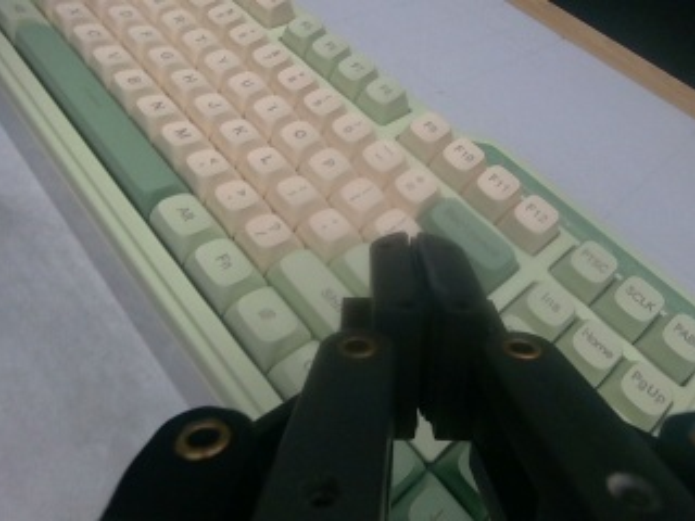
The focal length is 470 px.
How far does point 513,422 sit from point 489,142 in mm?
170

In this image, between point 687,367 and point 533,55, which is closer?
point 687,367

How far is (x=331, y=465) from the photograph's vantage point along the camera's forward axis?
0.167 feet

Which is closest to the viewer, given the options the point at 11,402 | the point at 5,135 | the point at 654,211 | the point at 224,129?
the point at 11,402

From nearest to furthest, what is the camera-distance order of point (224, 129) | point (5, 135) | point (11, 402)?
point (11, 402), point (224, 129), point (5, 135)

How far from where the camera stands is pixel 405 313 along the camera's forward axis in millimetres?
76

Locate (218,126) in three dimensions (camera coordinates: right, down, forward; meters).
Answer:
(-0.051, -0.053, 0.190)

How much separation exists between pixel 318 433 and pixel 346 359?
14 millimetres

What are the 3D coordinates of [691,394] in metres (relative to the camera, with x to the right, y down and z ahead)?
(0.114, 0.044, 0.150)

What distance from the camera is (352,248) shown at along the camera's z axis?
0.16m

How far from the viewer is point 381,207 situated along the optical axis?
0.573 feet

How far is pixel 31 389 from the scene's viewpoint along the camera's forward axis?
148 millimetres

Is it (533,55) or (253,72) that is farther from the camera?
(533,55)

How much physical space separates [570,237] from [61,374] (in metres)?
0.18

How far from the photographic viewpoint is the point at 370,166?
183mm

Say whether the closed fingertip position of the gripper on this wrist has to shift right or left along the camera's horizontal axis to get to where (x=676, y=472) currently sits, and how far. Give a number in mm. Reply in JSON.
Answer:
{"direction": "right", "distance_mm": 24}

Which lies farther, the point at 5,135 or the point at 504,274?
the point at 5,135

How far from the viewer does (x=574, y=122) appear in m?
0.29

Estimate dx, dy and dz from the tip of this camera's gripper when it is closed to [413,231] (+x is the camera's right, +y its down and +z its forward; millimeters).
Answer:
(9, -17, 57)

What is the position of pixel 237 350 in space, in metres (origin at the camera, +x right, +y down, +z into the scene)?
(-0.032, 0.027, 0.143)

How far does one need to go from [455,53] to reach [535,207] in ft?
0.59

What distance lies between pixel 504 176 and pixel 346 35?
175 mm

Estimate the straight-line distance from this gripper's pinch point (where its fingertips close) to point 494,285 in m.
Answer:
0.06

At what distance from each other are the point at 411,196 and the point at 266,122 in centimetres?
6.7

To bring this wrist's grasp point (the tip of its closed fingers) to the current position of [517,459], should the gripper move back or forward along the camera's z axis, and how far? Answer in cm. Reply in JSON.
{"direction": "back", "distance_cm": 5.3}

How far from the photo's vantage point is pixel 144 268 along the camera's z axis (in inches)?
6.20

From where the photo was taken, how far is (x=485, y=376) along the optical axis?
0.07m
